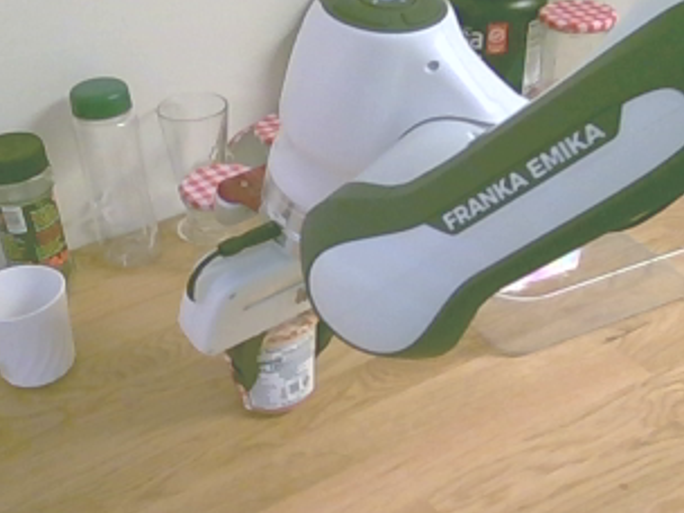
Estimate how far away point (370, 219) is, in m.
0.420
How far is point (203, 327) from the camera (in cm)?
59.5
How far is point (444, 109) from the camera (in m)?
0.480
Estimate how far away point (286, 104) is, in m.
0.520
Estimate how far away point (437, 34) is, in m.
0.464
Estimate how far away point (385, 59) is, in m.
0.463
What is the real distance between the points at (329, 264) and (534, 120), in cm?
12.7
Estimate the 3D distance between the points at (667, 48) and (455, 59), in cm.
16.5
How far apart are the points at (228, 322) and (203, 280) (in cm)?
4.3
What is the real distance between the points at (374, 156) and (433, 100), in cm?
4.9
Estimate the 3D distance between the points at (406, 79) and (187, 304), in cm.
22.0
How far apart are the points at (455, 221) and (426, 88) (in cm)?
11.5
